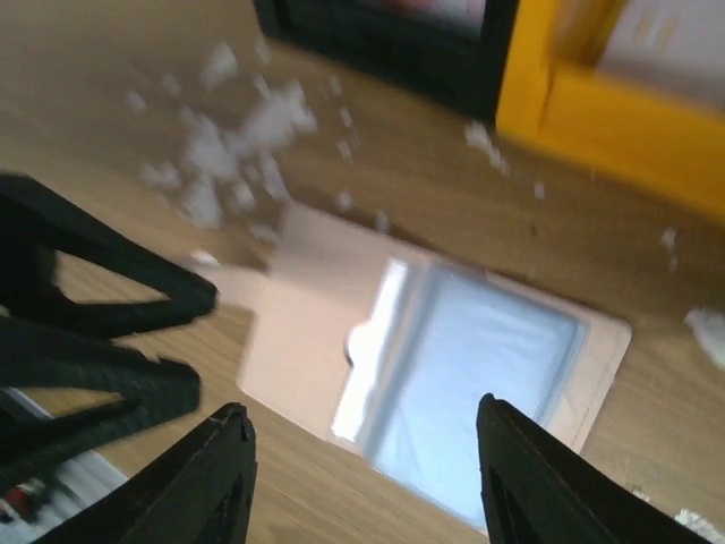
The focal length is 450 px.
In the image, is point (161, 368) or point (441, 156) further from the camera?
point (441, 156)

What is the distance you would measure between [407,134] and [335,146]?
0.038 metres

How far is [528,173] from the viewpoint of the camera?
0.603 feet

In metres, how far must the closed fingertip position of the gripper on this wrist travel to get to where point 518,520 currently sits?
0.034

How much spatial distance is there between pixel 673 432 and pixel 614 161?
10.2cm

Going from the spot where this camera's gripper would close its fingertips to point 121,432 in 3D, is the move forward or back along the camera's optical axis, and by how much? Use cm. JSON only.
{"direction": "forward", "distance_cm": 3.4}

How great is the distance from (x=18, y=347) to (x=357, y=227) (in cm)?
14.5

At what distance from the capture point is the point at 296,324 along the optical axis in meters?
0.235

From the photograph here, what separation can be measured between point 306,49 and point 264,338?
147mm

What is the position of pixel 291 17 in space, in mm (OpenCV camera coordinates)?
(-31, -111, 190)

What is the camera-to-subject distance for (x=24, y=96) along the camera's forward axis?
34.8 centimetres

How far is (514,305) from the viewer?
0.585 feet

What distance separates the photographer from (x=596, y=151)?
0.143m

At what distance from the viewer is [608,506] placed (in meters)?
0.053

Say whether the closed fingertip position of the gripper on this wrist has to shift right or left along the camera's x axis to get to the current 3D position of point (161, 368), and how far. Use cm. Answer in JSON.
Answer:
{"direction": "left", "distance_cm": 5.9}

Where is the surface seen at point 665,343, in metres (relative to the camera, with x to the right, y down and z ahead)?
(0.112, 0.026, 0.163)

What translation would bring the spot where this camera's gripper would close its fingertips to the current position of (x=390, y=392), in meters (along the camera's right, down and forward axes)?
(0.012, 0.022, 0.110)

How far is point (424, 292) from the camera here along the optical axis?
7.82 inches

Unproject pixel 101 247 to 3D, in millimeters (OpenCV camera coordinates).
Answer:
(-91, -9, 152)

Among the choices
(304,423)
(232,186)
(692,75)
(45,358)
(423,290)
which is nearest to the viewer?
(45,358)

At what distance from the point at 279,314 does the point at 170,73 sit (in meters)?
0.170

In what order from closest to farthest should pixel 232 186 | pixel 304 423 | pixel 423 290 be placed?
pixel 423 290 → pixel 304 423 → pixel 232 186

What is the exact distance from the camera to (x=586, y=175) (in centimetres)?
17.4

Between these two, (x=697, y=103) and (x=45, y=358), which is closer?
(x=45, y=358)

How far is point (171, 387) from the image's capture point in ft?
0.420

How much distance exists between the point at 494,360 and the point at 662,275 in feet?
0.228

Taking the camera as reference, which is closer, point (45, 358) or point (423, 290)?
point (45, 358)
